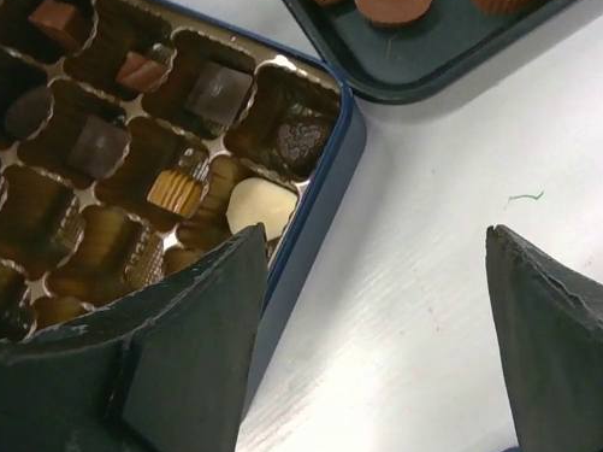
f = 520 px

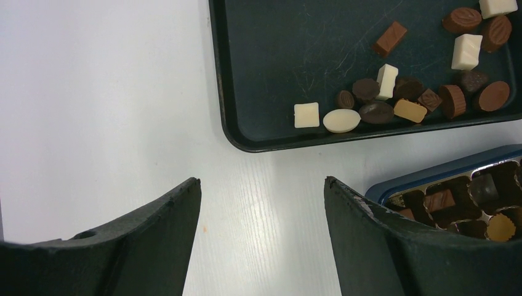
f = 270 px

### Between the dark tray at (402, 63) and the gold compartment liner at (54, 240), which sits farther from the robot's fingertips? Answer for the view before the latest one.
gold compartment liner

